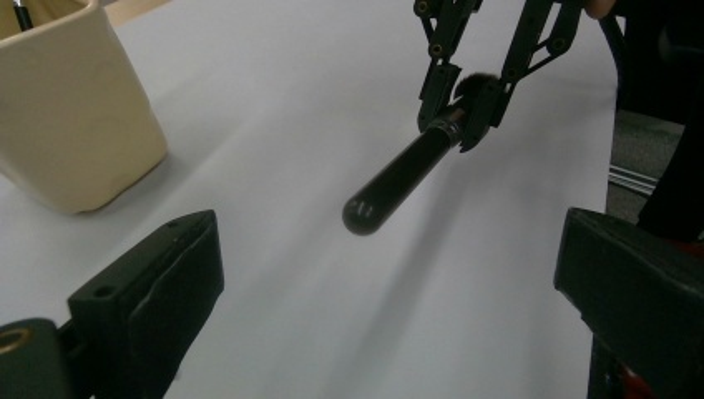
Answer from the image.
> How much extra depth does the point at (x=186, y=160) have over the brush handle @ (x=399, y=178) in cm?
about 11.6 centimetres
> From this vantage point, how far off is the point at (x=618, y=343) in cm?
about 7.5 centimetres
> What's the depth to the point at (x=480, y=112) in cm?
about 18.9 centimetres
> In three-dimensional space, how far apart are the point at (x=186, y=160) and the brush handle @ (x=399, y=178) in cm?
about 18.5 centimetres
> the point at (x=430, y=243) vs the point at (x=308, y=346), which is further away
the point at (x=430, y=243)
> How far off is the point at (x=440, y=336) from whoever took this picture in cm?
about 19.1 centimetres
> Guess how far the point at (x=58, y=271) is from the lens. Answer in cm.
about 20.7 centimetres
